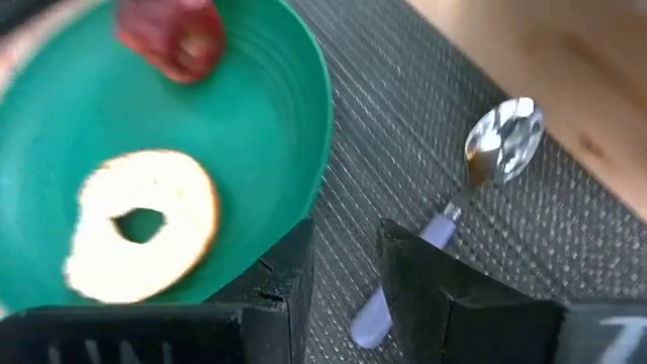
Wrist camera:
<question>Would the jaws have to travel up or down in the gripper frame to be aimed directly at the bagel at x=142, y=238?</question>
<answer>down</answer>
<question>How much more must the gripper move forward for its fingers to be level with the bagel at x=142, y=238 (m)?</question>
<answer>0.105</answer>
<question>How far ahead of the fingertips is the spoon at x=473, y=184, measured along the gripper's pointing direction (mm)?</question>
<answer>91</answer>
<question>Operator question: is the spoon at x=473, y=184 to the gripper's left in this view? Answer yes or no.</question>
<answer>no</answer>
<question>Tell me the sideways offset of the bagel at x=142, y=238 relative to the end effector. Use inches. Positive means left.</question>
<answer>+5.4</answer>
